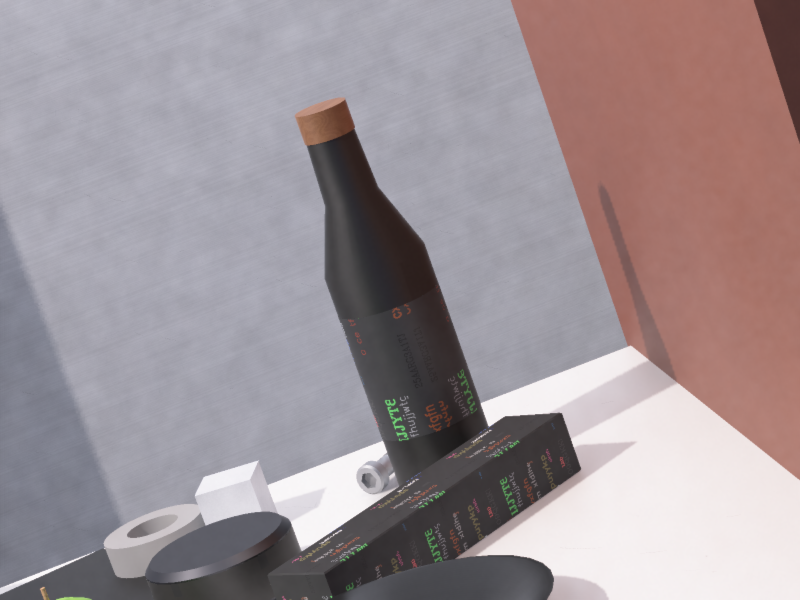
**Question:** Of the bottle at (388, 303) and the spot at pixel (40, 393), which lies nearer to the camera?
**Answer:** bottle at (388, 303)

**Question:** When you look at this photo, can you tell me which of the two, the spot at pixel (311, 309) or the box at (437, 509), is positioned farther away from the camera that took it?
**Answer:** spot at pixel (311, 309)

**Question:** how far away is the bottle at (388, 303) from the spot at pixel (214, 588)
[m]
**Answer:** 0.19

**Question:** Let me know the depth of the can at (224, 559). [m]
**Answer:** 1.73

**Question:** For the log: distance between the box at (437, 509) and the can at (224, 559) (m)?
**Answer:** 0.12

**Question:** what depth is the spot at pixel (214, 588) at
[m]
**Answer:** 1.73

